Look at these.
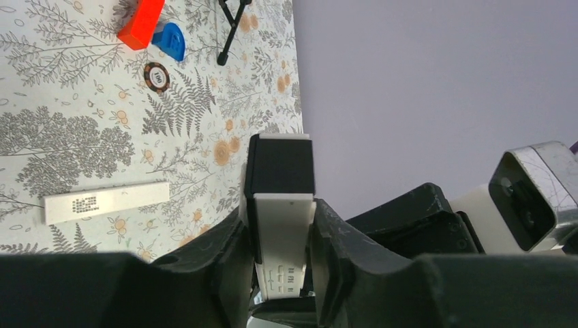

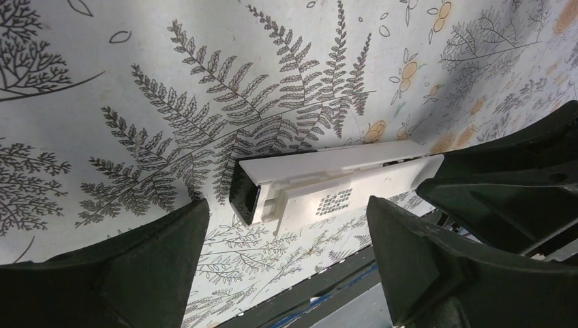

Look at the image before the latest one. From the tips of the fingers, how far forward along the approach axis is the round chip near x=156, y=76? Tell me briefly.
Estimated 26.2 centimeters.

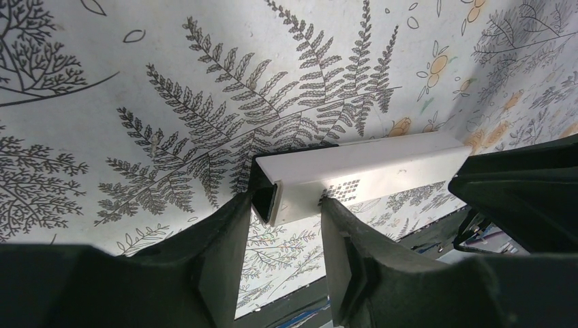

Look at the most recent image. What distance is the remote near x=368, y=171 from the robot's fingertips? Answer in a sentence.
I'd put it at 4.6 centimeters.

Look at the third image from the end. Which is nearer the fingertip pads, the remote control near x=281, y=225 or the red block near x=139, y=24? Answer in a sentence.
Closest is the remote control.

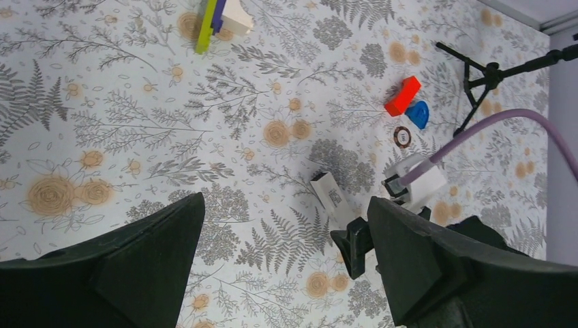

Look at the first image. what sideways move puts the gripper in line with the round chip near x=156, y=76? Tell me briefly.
Roughly 17.8 centimeters to the left.

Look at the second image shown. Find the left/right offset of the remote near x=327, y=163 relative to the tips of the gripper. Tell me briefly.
Roughly 2.3 centimeters to the right for the remote near x=327, y=163.

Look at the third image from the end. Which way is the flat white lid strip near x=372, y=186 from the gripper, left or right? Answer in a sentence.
I'd say right.

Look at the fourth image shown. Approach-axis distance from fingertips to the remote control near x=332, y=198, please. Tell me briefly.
17.1 centimeters forward.

